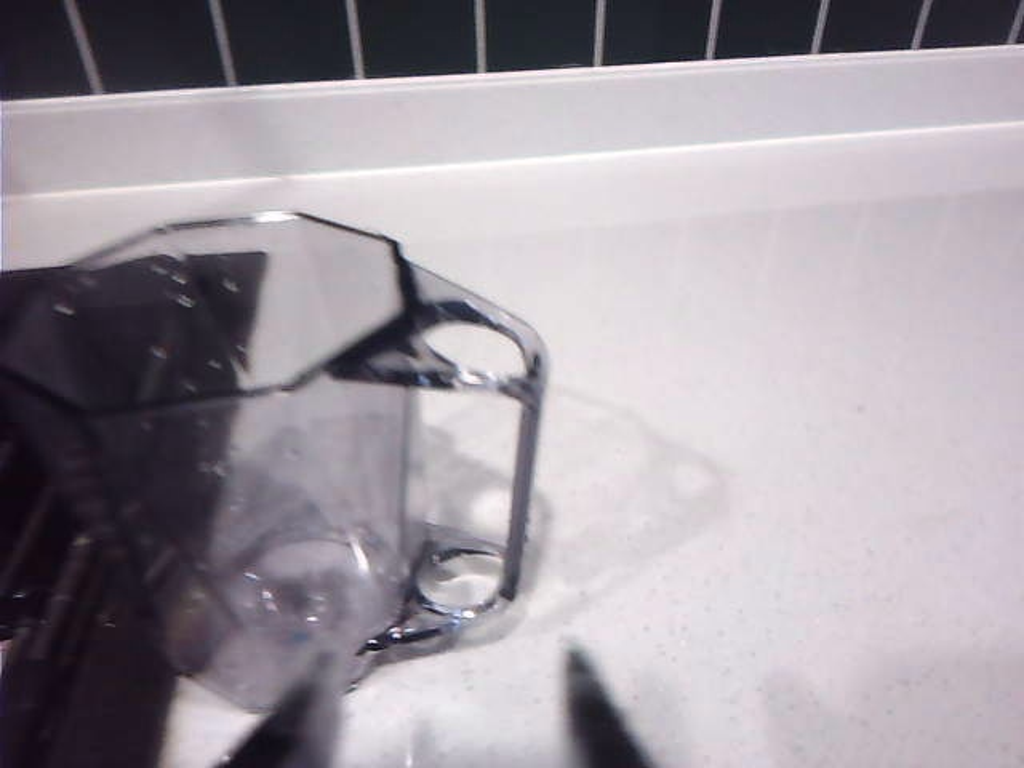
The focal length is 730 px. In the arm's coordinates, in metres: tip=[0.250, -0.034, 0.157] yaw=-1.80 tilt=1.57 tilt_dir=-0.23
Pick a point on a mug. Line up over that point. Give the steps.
Mug: pixel (304, 479)
Spot straight below the gripper: below the image
Offset right in the image ≈ -0.033 m
Offset up in the image ≈ 0.047 m
Image right, in the arm's axes = (cos(yaw), sin(yaw)) = (cos(-1.80), sin(-1.80)) = (-0.227, -0.974)
Image up, in the arm's axes = (-sin(yaw), cos(yaw)) = (0.974, -0.227)
Move = offset right × image right + offset up × image up = -0.033 × (-0.227, -0.974) + 0.047 × (0.974, -0.227) = (0.053, 0.021) m
Target = tip + move = (0.250, -0.034) + (0.053, 0.021) = (0.303, -0.013) m
Distance to move = √(0.053² + 0.021²) = 0.057 m
Lined up to begin with (within 0.02 m)? 0.057 ≥ 0.02, so no
